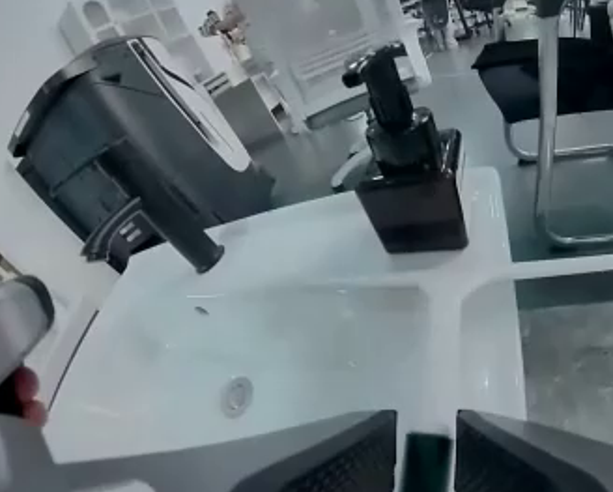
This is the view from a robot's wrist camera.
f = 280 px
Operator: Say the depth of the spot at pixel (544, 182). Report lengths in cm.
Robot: ~41.4 centimetres
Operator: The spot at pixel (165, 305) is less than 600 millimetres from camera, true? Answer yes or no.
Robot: yes
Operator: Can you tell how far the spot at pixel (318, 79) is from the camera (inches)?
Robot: ~35.5 inches
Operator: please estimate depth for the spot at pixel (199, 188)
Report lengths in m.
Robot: ~1.138 metres
